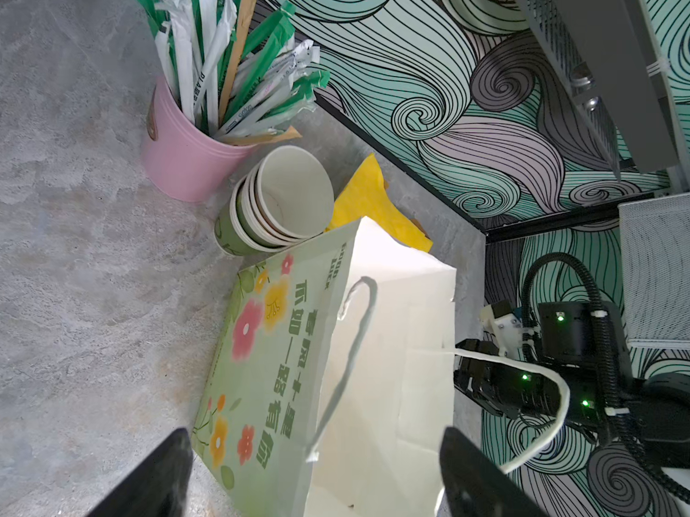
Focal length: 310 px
Comparing the spot at pixel (227, 499) with the spot at pixel (233, 440), the nearer to the camera is the spot at pixel (233, 440).
Along the camera's viewing axis, the spot at pixel (634, 134) is 16.2 inches out.
The spot at pixel (233, 440) and the spot at pixel (150, 14) sit about 12.5 inches from each other.
The camera is separated from the spot at pixel (272, 442) by 8.5 inches.
Of the two, the spot at pixel (150, 14) and the spot at pixel (66, 498), the farther is the spot at pixel (66, 498).
From the lens, the spot at pixel (676, 92) is about 20.4 inches away.
